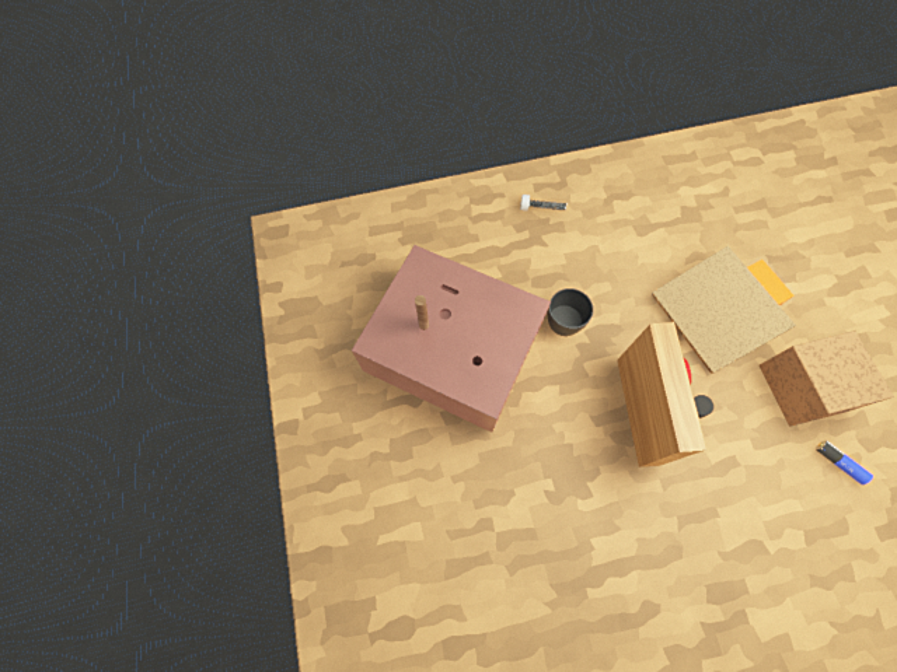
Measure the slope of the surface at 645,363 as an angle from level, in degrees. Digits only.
90
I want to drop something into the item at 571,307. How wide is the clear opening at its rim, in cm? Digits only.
4.5
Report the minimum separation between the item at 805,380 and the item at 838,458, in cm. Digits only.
2.1
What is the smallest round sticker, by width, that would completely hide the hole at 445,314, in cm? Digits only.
1.2
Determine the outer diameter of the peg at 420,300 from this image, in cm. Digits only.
1.0
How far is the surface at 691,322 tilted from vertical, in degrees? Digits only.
69
